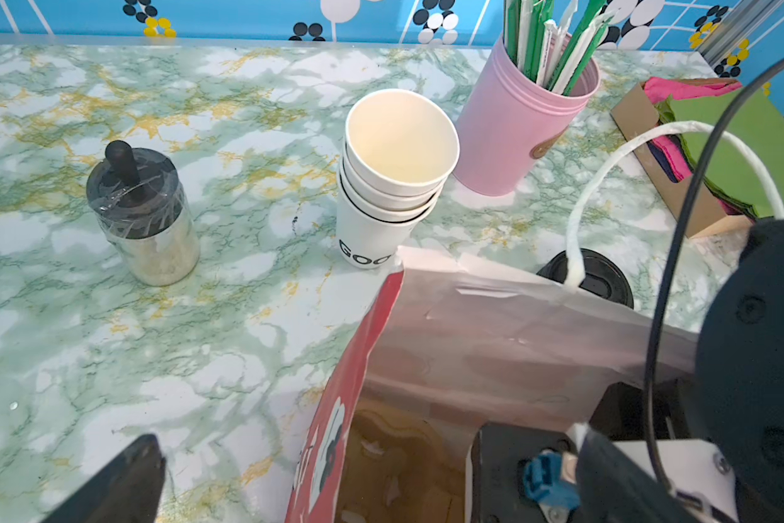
Along the camera's depth axis, the white cup at (x=402, y=138) relative to the paper bag at (x=499, y=329) is farther.
In terms of distance from the viewer, the paper bag at (x=499, y=329) is, compared with the lid at (x=133, y=188), closer.
The side of the image the lid at (x=133, y=188) must move toward to reach the paper bag at (x=499, y=329) is the right.
